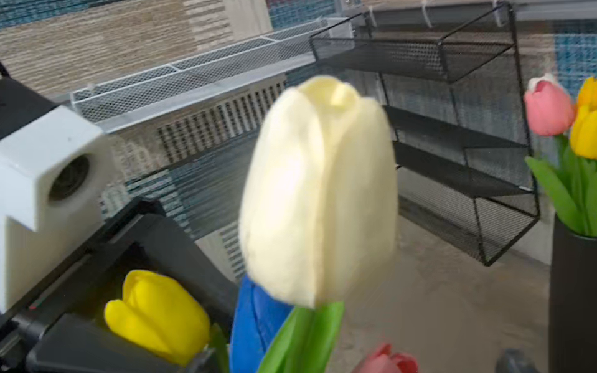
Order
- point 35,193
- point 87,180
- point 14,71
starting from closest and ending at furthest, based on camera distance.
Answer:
point 35,193, point 87,180, point 14,71

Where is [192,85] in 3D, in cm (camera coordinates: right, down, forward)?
(-16.7, -15.6, 70.1)

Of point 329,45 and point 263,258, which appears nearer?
point 263,258

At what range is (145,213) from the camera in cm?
24.4

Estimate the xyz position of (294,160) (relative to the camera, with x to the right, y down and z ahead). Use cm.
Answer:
(0.0, -0.5, 8.6)

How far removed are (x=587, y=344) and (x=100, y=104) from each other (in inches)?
25.99

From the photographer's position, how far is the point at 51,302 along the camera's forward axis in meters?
0.199

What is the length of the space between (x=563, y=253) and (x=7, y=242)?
1.321ft

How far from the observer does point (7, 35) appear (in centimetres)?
62.0

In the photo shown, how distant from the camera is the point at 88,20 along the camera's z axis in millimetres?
653

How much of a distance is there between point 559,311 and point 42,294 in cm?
42.1

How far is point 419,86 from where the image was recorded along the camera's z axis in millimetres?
713

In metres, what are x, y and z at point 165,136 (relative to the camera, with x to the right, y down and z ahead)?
(-0.218, -0.083, 0.747)

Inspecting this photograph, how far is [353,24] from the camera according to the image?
29.57 inches

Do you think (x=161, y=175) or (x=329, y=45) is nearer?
(x=329, y=45)

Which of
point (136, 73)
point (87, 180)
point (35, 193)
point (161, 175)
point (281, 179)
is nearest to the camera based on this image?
point (281, 179)

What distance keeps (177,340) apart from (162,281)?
0.95 inches

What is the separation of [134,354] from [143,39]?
60.7cm

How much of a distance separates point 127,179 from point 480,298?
23.06 inches

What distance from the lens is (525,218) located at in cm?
60.5

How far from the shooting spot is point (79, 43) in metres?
0.657

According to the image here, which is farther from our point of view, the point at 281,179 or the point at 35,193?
the point at 35,193

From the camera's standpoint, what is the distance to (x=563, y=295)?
38.4 cm
